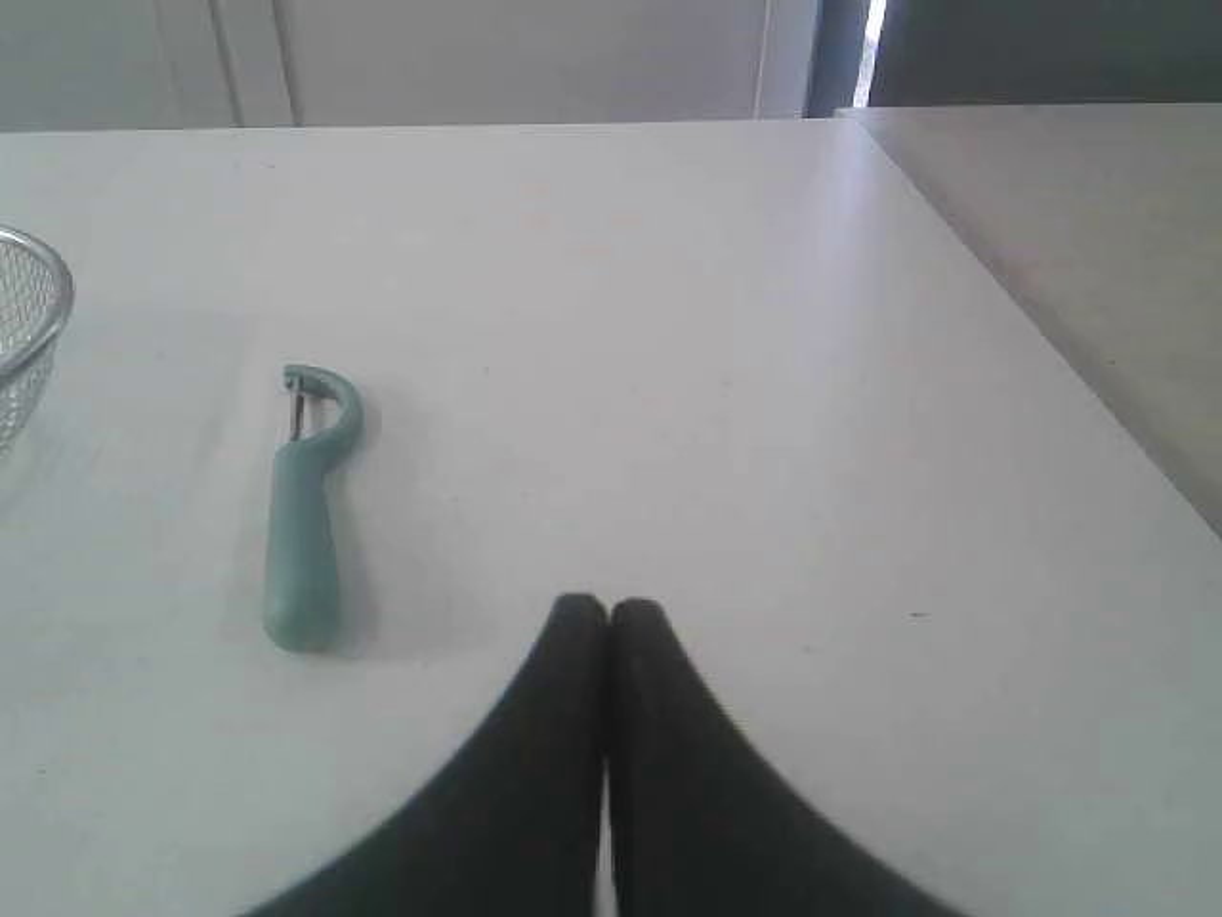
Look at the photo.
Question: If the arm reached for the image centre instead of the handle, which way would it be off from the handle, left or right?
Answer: right

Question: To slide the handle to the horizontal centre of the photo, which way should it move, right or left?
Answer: right

